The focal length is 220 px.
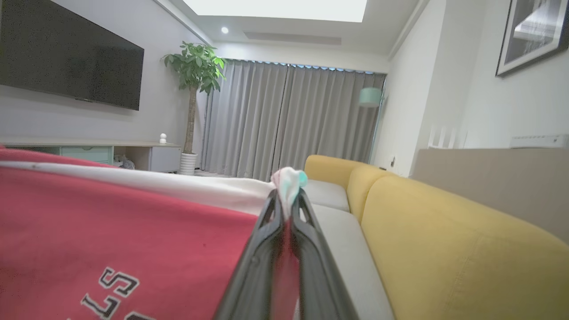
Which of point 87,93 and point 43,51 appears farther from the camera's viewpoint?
point 87,93

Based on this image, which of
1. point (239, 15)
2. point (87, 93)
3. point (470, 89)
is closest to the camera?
point (470, 89)

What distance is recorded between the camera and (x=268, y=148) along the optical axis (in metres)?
3.914

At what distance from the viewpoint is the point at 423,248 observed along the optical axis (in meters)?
0.618

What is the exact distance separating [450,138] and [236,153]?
3.249 meters

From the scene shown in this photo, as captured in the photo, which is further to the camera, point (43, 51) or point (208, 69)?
point (208, 69)

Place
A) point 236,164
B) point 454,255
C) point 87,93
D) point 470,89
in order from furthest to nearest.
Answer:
point 236,164, point 87,93, point 470,89, point 454,255

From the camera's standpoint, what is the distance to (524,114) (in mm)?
1019

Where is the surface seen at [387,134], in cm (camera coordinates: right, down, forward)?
(126.3, -52.8, 267.4)

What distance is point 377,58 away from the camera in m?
3.401

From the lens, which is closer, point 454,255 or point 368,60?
point 454,255

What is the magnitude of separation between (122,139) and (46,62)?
1013 millimetres

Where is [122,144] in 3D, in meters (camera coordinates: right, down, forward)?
(-1.666, -0.340, 2.206)

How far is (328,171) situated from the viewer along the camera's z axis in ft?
9.689

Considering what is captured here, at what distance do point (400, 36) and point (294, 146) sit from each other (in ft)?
6.891

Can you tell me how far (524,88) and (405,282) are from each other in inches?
47.58

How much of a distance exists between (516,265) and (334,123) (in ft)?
11.254

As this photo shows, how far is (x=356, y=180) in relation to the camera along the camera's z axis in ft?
7.059

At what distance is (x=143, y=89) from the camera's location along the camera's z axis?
2663mm

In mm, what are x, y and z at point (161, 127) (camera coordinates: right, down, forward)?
(-1733, -705, 3057)

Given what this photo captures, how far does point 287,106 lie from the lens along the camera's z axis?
3.776m

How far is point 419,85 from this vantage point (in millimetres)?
1803

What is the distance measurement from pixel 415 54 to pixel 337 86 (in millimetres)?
1609
